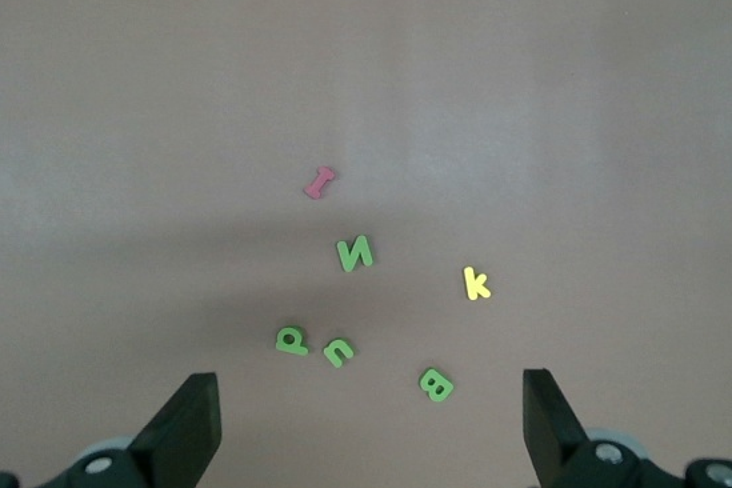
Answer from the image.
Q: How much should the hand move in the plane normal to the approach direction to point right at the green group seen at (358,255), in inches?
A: Left by 1.4 in / down by 1.8 in.
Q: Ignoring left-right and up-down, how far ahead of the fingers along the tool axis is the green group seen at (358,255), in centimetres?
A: 34.7 cm.
